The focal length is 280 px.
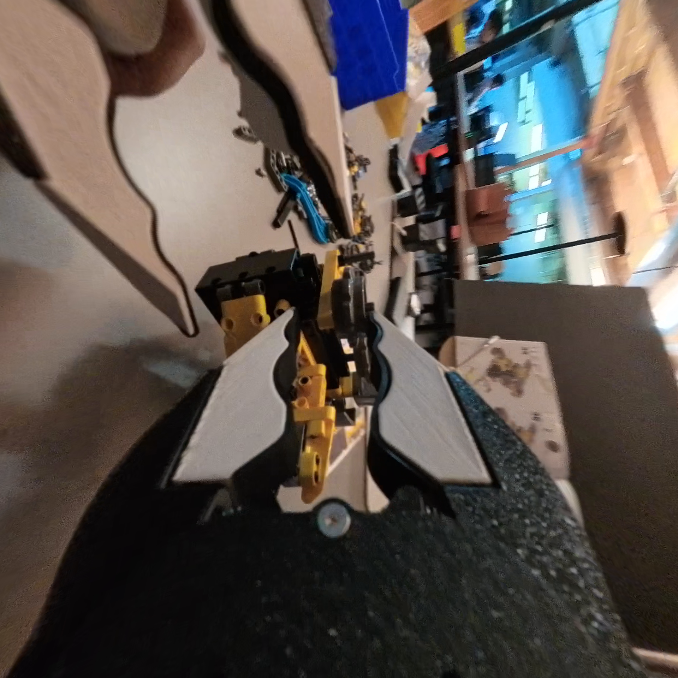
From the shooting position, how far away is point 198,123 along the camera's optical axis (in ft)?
0.79

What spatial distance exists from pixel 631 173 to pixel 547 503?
25.120 feet

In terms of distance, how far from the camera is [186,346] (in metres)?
0.22

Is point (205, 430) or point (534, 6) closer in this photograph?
point (205, 430)

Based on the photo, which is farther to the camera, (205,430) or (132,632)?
(205,430)

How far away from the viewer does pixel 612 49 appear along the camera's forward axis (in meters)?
4.89

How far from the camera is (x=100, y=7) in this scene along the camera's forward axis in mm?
88

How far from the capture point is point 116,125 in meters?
0.19

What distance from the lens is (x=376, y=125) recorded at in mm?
628

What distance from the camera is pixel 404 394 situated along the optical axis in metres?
0.09

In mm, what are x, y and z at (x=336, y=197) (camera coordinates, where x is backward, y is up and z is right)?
(-129, 64, -1)

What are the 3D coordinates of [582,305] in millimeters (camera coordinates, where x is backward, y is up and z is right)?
(-439, 52, 375)

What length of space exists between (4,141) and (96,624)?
108 mm

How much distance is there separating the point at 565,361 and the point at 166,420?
0.50 meters

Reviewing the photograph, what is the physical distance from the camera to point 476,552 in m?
0.05

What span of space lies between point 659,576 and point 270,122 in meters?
0.57

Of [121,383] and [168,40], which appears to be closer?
[168,40]
